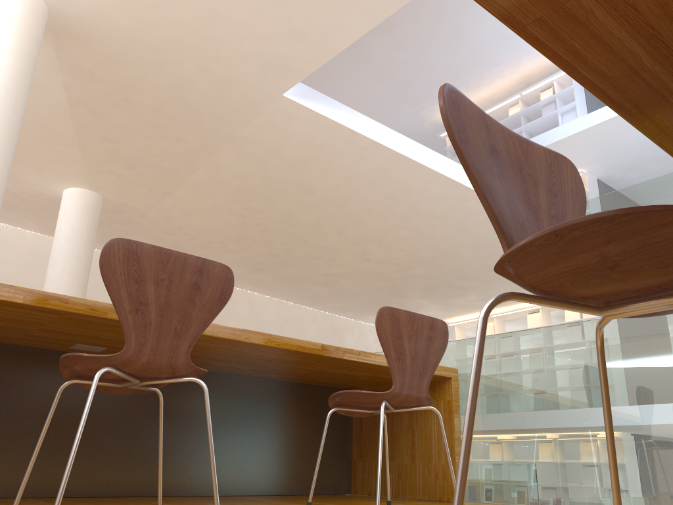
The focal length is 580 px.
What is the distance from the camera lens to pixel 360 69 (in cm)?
1059

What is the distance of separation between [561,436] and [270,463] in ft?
4.50

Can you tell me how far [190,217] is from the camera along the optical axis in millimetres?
7243

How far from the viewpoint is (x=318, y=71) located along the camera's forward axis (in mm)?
10590

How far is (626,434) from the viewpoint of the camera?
7.57ft

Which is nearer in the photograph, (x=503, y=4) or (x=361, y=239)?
(x=503, y=4)

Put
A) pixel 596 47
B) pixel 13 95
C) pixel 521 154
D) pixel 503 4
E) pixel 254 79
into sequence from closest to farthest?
1. pixel 503 4
2. pixel 596 47
3. pixel 521 154
4. pixel 13 95
5. pixel 254 79

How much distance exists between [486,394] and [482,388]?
0.11 ft

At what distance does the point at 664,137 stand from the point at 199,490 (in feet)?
8.06

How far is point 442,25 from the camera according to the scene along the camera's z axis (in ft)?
31.3

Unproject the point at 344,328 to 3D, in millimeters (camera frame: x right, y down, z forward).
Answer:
(140, 1410, 10830)

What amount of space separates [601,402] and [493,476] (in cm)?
61

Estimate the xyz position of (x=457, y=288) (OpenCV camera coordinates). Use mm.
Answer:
(1872, 566, 9049)

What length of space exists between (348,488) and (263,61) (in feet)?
10.6

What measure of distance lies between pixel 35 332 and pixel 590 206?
7646mm

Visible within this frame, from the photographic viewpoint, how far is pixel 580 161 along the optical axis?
9.20 meters

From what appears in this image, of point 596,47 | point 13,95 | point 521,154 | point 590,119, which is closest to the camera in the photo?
point 596,47

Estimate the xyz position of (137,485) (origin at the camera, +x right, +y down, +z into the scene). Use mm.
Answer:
(-840, 982, 2456)

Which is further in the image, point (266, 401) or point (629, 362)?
point (266, 401)

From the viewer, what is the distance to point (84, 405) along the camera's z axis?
2401 millimetres

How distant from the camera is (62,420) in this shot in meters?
2.33

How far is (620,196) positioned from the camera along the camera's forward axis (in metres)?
7.79

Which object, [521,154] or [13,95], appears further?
[13,95]
